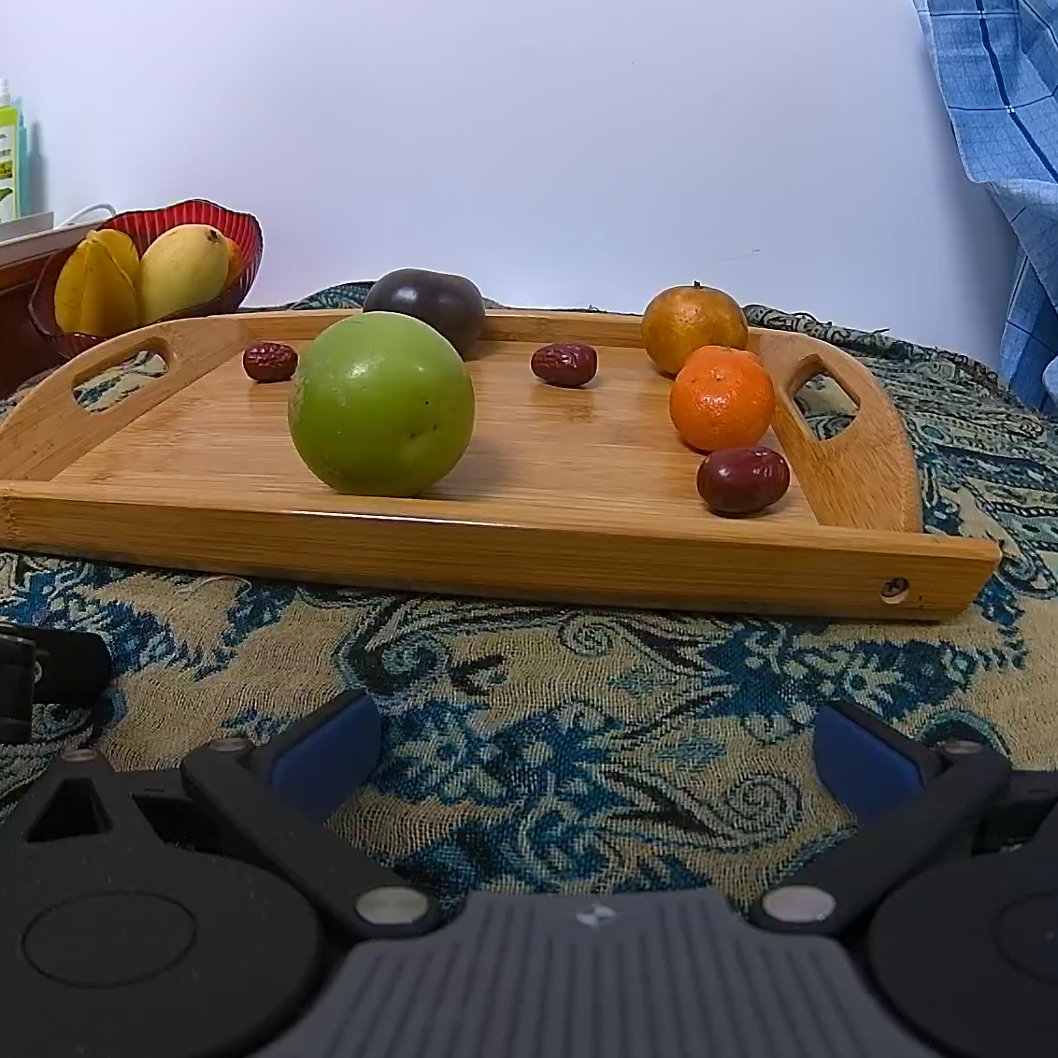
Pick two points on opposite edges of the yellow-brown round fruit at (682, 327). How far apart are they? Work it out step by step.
Real size ≈ 5.1 cm
Opposite edges: (643, 342), (739, 306)
Size in the image = √((739 − 643)² + (342 − 306)²) = 103 px
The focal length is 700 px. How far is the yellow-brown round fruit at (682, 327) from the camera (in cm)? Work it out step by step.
Depth = focal length × real size / size in the image = 700 × 5.1 / 103 = 34.7 cm
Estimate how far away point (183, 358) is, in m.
0.328
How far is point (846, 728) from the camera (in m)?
0.114
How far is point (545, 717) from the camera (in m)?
0.157
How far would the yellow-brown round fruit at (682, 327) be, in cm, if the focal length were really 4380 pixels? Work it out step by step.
Depth = focal length × real size / size in the image = 4380 × 5.1 / 103 = 216.9 cm
